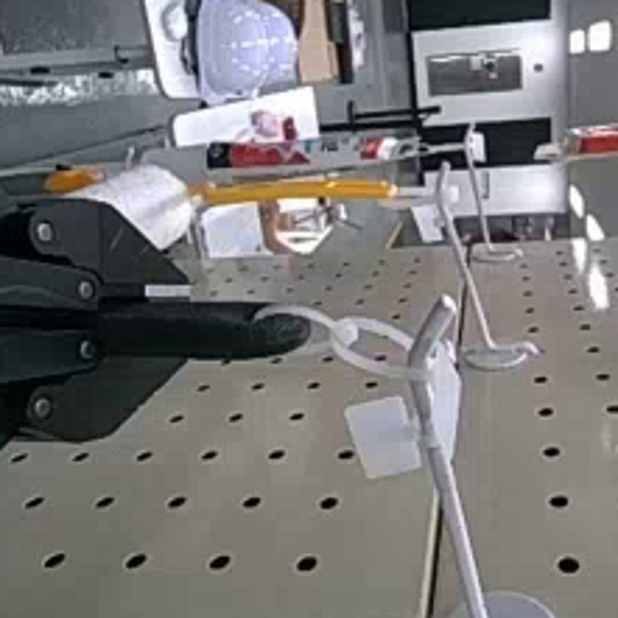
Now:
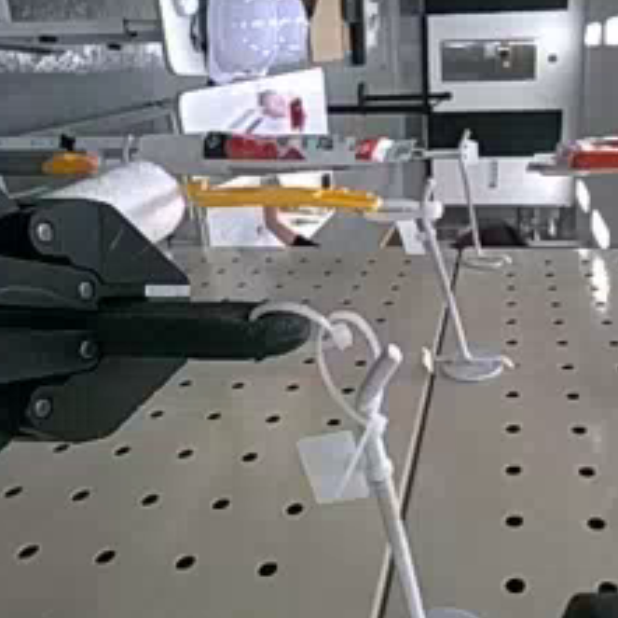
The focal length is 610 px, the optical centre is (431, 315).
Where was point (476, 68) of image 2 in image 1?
[463, 81]
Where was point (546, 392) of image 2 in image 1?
[575, 375]
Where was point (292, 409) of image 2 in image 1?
[315, 406]
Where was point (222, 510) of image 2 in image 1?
[253, 508]
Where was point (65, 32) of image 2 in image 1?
[56, 62]
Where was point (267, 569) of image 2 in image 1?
[305, 564]
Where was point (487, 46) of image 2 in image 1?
[473, 59]
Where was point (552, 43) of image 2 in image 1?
[536, 53]
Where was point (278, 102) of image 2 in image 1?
[270, 121]
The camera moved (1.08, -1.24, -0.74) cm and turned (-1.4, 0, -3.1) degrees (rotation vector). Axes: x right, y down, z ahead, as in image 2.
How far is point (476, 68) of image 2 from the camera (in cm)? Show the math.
Same point in image 1: (463, 81)
Lens distortion: small
Corrected for the turn = (463, 81) rotated by (1.4, 0, 3.1) degrees = (476, 66)
Shift in y = 66 - 68 = -2 px, too small to triangulate
Depth: about 524.5 cm
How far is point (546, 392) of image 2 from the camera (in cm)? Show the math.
Same point in image 1: (575, 375)
Lens distortion: small
Corrected for the turn = (575, 375) rotated by (1.4, 0, 3.1) degrees = (572, 368)
Shift in x = 572 - 546 = 26 px
Pixels from centre = 572 - 431 = 141 px
Depth = (focal length * move right - pixels from centre * move ahead) / shift = (610 * 1.08 - 141 * (-0.74)) / 26 = (658.8 - (-104.34)) / 26 = 763.14 / 26 = 29.4 cm
